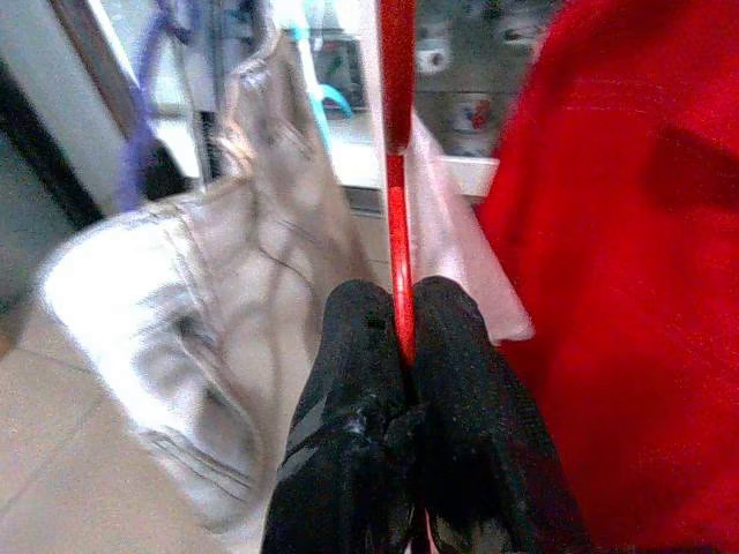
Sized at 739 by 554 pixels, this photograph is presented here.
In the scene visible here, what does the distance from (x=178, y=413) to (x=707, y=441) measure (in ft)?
0.821

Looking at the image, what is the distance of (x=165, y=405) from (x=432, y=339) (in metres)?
0.109

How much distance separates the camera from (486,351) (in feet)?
0.229

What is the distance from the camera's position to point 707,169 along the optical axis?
0.182 metres

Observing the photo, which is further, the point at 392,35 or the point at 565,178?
the point at 565,178

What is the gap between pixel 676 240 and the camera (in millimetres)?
207

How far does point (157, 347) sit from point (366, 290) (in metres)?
0.095

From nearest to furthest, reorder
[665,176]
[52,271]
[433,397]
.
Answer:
[433,397] < [52,271] < [665,176]

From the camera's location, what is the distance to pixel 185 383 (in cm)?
15.4

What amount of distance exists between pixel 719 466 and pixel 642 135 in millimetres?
172

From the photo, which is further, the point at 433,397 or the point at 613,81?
the point at 613,81

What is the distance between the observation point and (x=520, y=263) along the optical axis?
304 mm

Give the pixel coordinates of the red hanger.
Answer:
(395, 149)

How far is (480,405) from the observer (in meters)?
0.060

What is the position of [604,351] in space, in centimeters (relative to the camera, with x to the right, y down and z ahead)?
(13.0, 4.7, 26.8)

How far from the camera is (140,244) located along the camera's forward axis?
146 millimetres

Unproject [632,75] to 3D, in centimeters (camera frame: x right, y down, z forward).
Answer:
(11.1, -8.4, 20.4)

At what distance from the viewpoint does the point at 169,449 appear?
148 millimetres
